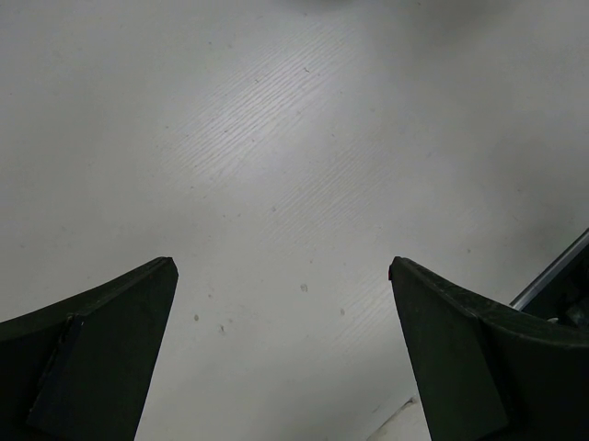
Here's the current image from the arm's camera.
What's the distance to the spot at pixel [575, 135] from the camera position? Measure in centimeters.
Approximately 39.8 centimeters.
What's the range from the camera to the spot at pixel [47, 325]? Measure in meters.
Roughly 0.078 meters from the viewpoint.
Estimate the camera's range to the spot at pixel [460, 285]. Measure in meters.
Somewhere near 0.378 meters.
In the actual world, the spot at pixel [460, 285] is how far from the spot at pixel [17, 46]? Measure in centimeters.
It's about 49.4 centimeters.
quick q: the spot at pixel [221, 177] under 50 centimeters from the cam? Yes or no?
yes
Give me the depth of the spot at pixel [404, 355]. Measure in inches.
The camera is 14.5 inches from the spot at pixel [404, 355].
